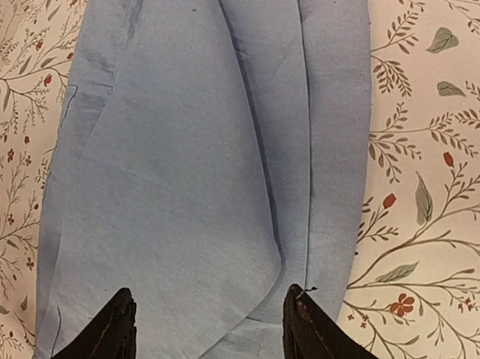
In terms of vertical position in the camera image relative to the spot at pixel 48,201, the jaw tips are further down.
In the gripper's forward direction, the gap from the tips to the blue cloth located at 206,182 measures 4.3 in.
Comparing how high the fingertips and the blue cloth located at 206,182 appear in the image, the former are lower.
